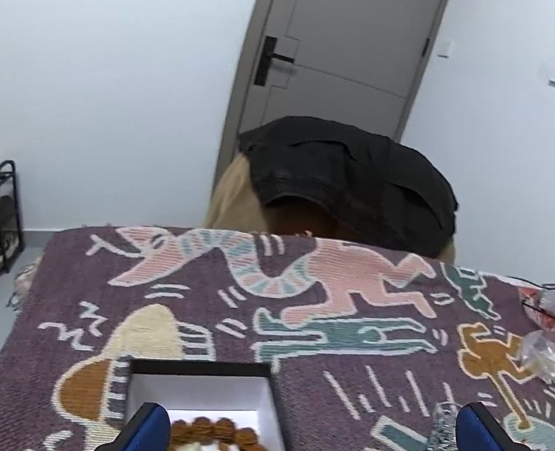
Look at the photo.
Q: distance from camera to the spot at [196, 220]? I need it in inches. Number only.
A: 71.4
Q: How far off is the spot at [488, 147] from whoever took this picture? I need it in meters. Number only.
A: 1.203
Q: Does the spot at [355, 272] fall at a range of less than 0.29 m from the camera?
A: No.
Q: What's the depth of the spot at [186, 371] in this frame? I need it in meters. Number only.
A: 0.234
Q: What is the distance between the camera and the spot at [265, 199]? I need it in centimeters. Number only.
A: 63.6
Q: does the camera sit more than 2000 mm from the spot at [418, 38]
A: No.
